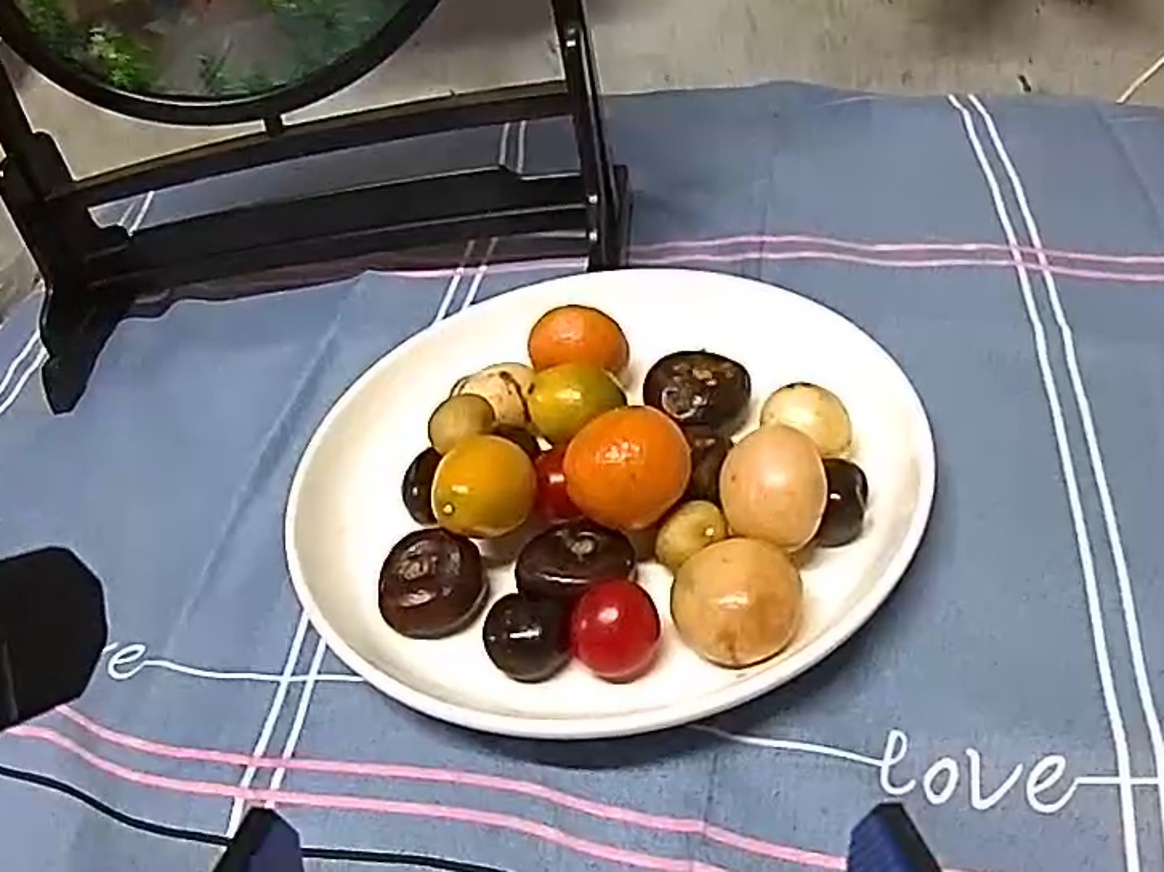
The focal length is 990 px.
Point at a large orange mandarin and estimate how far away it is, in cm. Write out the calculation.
Position in the image: (624, 460)
Edge pixels: (572, 496), (686, 439)
Size in the image = √((686 − 572)² + (496 − 439)²) = 127 px
Actual size ≈ 4.5 cm
Distance from the camera = focal length × actual size / size in the image = 990 × 4.5 / 127 = 35.1 cm
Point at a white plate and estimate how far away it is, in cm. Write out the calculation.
Position in the image: (348, 512)
Edge pixels: (287, 557), (934, 449)
Size in the image = √((934 − 287)² + (557 − 449)²) = 656 px
Actual size ≈ 25.2 cm
Distance from the camera = focal length × actual size / size in the image = 990 × 25.2 / 656 = 38.0 cm
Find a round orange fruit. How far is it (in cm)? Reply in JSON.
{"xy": [571, 331], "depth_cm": 41.6}
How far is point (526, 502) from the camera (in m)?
0.361
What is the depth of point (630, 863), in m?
0.304
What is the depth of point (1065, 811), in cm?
28.0
